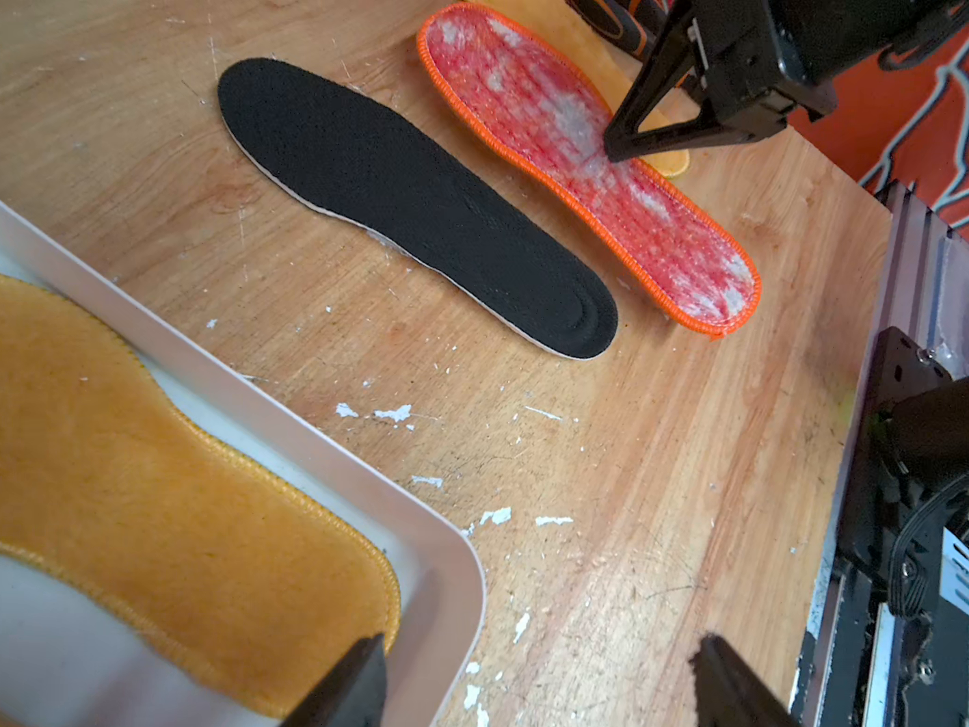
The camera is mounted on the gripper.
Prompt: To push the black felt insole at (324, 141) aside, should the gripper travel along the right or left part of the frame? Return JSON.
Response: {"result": "left"}

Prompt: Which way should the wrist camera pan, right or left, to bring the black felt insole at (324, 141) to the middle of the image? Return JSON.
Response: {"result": "left"}

